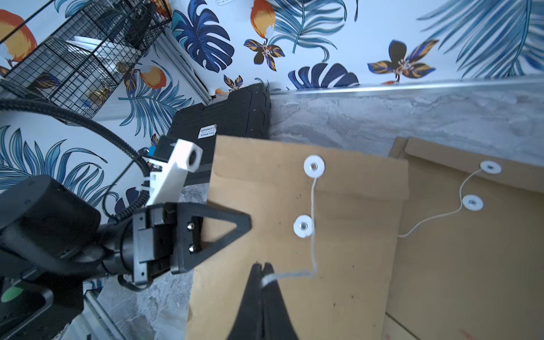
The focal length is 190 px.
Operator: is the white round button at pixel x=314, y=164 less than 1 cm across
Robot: no
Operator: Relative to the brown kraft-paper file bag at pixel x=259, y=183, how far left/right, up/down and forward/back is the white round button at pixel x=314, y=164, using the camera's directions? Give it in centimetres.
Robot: 6.3 cm to the right / 2.0 cm up / 0.3 cm back
